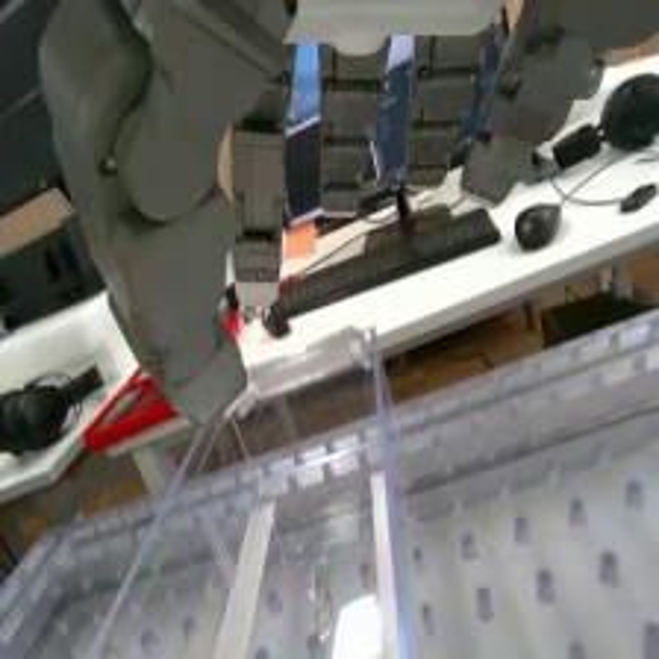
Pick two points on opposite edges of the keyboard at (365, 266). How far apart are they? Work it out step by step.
Physical size ≈ 42.8 cm
Endpoints: (270, 308), (486, 214)
Size in the image = √((486 - 270)² + (308 - 214)²) = 236 px
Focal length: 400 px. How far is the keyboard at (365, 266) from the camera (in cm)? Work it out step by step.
Depth = focal length · physical size / size in the image = 400 · 42.8 / 236 = 72.5 cm
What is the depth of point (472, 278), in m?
0.589
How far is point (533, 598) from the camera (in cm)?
15.7
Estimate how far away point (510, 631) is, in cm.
15.1
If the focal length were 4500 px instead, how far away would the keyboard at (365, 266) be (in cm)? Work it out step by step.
Depth = focal length · physical size / size in the image = 4500 · 42.8 / 236 = 816.1 cm
